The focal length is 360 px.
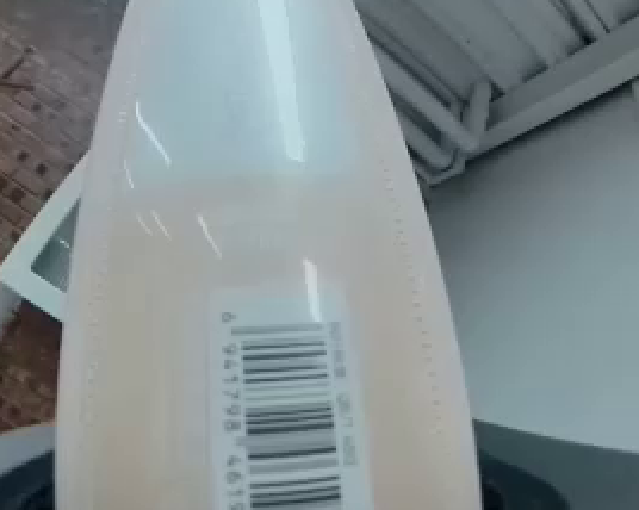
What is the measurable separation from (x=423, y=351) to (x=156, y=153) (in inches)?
3.06

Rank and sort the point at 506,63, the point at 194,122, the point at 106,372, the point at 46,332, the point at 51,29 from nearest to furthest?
the point at 106,372 < the point at 194,122 < the point at 46,332 < the point at 51,29 < the point at 506,63

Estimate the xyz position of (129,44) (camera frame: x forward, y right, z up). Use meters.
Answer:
(0.091, -0.057, 0.066)

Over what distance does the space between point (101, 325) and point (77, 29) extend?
1.66 meters

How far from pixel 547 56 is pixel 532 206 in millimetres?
675

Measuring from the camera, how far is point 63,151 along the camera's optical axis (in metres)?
1.02

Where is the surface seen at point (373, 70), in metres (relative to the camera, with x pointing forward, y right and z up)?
(0.102, 0.017, 0.056)

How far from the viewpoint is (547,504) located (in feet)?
0.20

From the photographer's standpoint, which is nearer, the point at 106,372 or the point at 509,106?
the point at 106,372

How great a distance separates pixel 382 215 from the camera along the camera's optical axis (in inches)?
3.39

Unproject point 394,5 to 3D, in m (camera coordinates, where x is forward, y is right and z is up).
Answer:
(1.396, 0.363, 1.089)

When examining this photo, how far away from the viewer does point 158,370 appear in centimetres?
6.3

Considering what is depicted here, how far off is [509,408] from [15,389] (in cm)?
150.6

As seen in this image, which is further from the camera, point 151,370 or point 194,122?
point 194,122

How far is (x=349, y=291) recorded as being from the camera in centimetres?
7.7

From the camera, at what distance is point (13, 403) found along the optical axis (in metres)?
0.82

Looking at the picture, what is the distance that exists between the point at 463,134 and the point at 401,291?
1517 mm

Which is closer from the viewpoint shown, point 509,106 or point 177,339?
point 177,339

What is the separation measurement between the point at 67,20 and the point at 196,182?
5.512ft

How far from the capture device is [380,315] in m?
0.08

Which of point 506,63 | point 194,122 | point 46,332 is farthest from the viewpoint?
point 506,63

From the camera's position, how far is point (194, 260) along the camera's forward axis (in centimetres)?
7.3

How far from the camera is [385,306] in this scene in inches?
3.04
